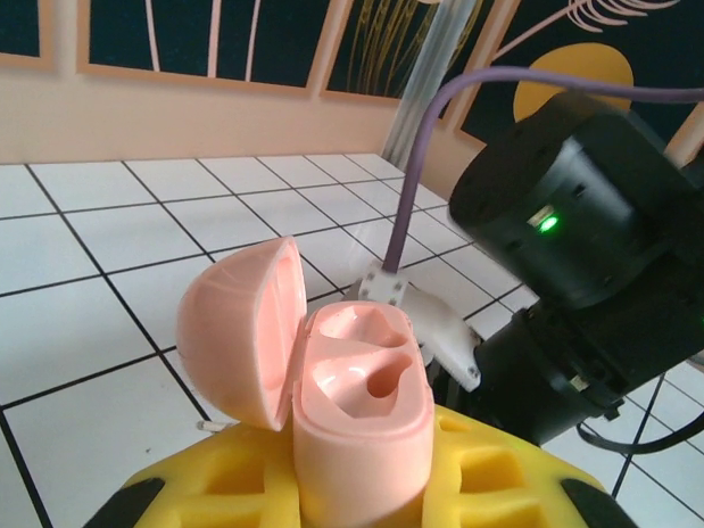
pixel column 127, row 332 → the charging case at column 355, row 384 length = 32 cm
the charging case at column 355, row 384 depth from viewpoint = 7 cm
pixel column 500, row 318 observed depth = 55 cm
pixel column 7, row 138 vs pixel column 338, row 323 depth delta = 36 cm
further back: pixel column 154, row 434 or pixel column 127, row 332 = Pixel column 127, row 332
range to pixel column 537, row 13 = 72 cm
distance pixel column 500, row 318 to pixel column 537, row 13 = 51 cm
